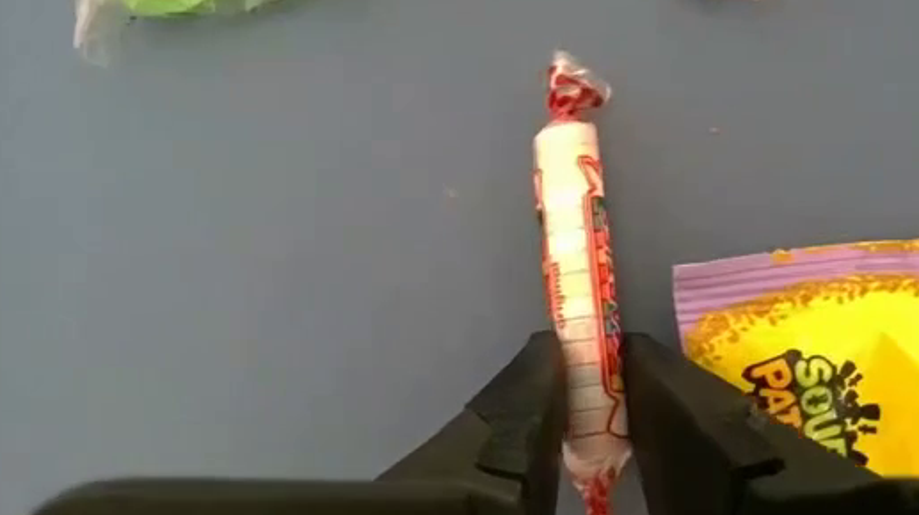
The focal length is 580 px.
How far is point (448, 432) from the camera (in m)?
0.07
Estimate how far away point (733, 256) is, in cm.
10.8
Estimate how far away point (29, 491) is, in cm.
12.3
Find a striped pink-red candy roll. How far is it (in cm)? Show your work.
Position in the image: (567, 160)
Endpoints: (552, 317), (617, 313)
Apparent span = √((617 − 552)² + (317 − 313)²) = 65 px
Actual span ≈ 1.2 cm
Distance = focal length × actual span ÷ apparent span = 580 × 1.2 ÷ 65 = 10.7 cm
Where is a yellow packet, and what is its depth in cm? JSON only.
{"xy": [868, 334], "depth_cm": 9.6}
